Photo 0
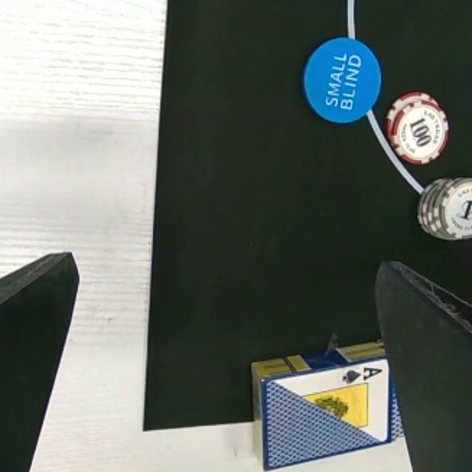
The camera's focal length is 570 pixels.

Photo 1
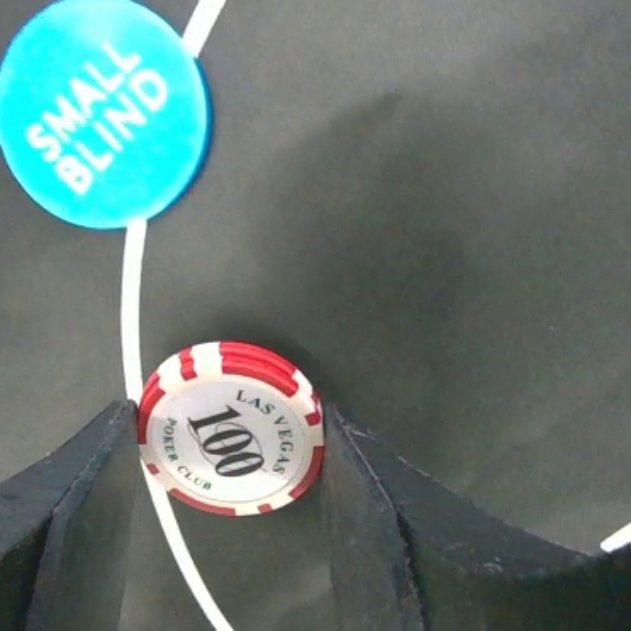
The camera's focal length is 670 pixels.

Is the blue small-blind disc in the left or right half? left
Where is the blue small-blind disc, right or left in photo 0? right
